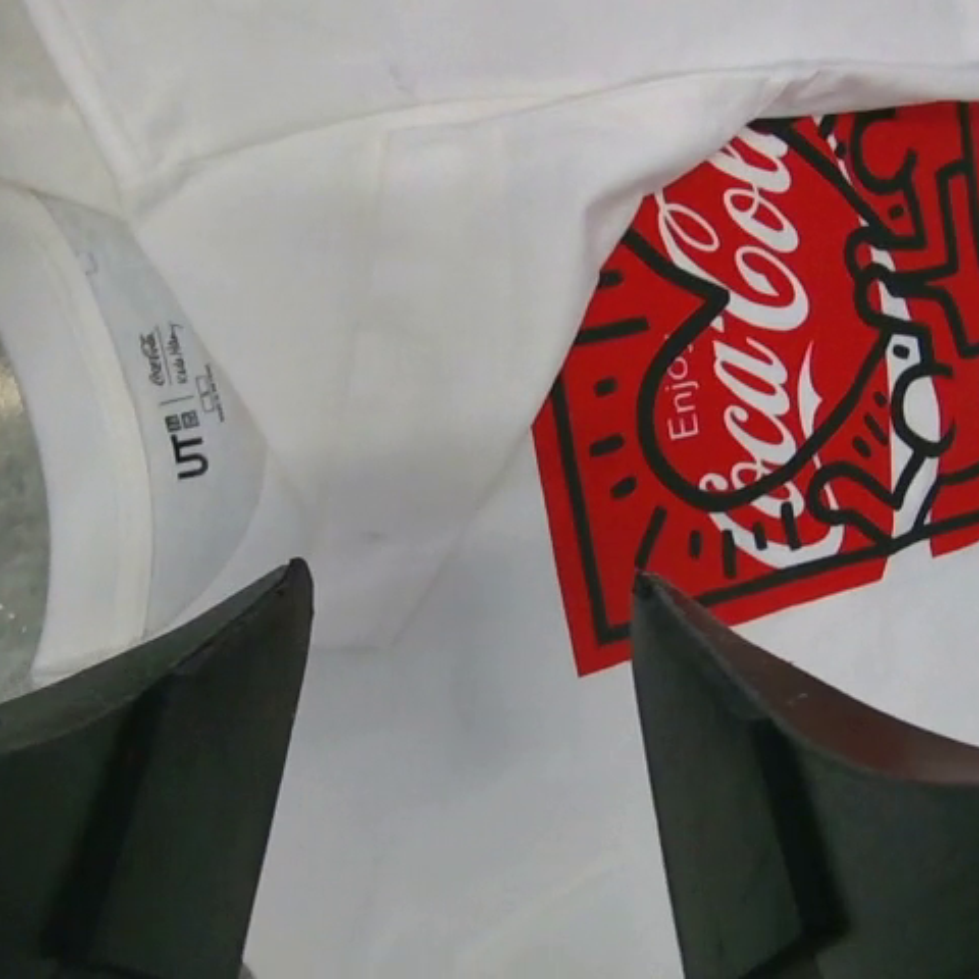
### Would tapping the red graphic from the left move it closer to the middle of the image?
no

### Right or left: which direction should I push the red graphic to widen its gap from the photo's centre line?
right

